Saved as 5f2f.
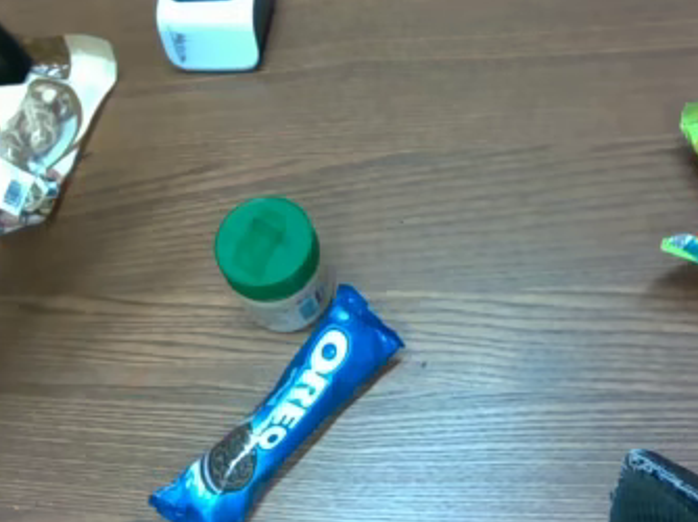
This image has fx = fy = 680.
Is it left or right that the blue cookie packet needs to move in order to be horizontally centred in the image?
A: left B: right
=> B
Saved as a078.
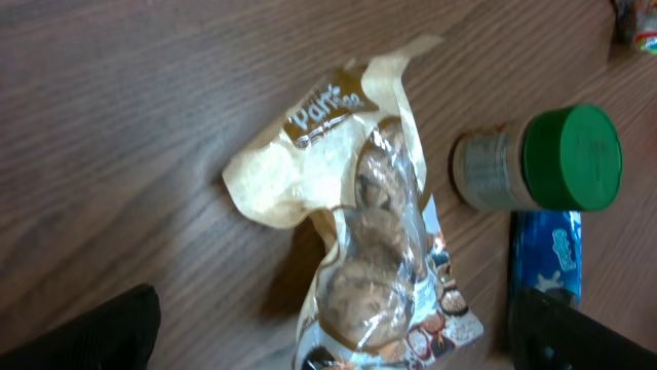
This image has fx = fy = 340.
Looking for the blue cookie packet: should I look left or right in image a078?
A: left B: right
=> B
